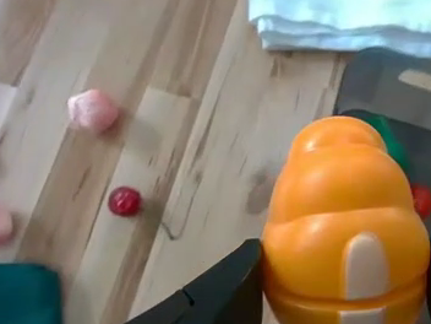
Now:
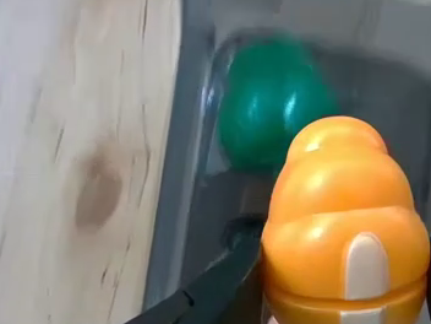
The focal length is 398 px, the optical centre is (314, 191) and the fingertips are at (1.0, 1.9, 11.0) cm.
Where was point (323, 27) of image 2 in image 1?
[399, 112]
